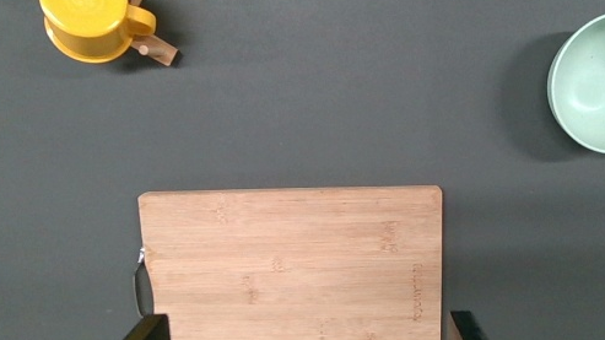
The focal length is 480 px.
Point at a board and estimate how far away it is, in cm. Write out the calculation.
Location: (286, 287)
Edges: (152, 291), (441, 287)
Span in the image = √((441 − 152)² + (291 − 287)²) = 289 px
Physical span ≈ 32.6 cm
Distance = focal length × physical span / span in the image = 480 × 32.6 / 289 = 54.1 cm
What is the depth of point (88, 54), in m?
0.443
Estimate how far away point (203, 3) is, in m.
0.495
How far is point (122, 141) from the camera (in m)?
0.522
